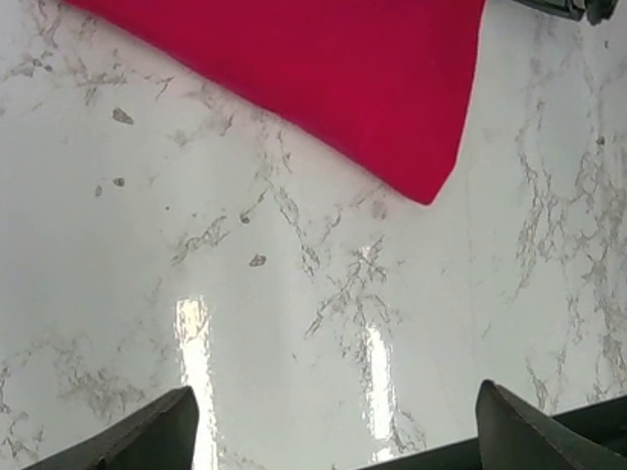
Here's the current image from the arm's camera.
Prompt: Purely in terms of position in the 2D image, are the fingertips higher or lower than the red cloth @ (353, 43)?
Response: Lower

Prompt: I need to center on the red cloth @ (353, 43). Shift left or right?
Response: Right

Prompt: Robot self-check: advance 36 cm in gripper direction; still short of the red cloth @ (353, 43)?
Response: No

